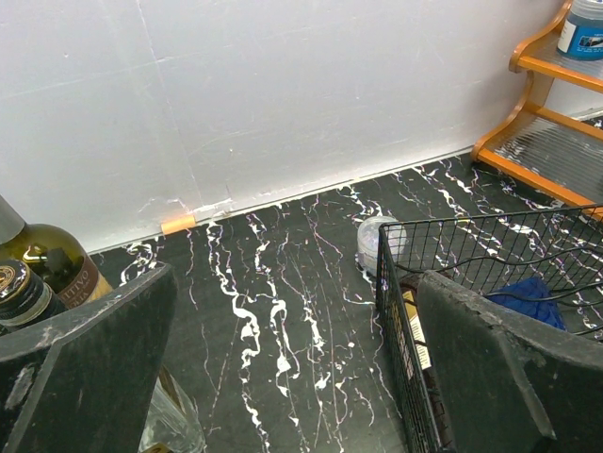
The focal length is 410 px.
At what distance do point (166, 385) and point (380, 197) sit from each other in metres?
0.400

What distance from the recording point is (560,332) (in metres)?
0.089

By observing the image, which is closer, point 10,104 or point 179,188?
point 10,104

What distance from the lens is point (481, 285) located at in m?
0.498

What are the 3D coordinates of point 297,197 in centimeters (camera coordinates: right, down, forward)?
(-0.6, -4.5, 63.7)

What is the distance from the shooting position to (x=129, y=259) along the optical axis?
58.2 centimetres

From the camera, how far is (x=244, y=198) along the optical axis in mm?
637

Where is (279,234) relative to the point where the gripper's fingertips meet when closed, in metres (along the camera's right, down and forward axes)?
(-0.029, -0.007, 0.439)

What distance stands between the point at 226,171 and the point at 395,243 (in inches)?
10.49

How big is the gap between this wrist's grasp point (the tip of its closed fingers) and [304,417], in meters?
0.317

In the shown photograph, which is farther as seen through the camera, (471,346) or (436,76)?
(436,76)

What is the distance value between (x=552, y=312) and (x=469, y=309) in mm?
360

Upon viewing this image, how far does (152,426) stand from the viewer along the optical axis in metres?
0.317

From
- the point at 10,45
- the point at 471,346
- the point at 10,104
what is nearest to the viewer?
the point at 471,346

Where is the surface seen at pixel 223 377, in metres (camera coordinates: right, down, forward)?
(-0.086, 0.167, 0.450)

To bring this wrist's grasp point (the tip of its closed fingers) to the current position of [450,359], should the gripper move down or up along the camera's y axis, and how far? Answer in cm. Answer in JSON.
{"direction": "down", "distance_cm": 1.9}

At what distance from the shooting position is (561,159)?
2.068 ft

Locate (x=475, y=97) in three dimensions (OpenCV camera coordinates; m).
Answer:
(0.272, -0.201, 0.636)

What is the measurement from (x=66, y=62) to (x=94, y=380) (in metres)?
0.468

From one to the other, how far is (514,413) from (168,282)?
4.34 inches

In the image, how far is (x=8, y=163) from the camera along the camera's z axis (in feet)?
1.648

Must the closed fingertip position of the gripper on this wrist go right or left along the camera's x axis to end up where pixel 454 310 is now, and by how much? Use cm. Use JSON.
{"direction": "right", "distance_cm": 4.6}

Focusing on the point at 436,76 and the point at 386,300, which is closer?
the point at 386,300

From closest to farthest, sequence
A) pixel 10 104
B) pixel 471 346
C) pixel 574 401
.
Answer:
1. pixel 574 401
2. pixel 471 346
3. pixel 10 104

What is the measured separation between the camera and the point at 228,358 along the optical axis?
465 mm

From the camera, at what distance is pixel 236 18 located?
468 millimetres

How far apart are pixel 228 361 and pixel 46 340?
1.322ft
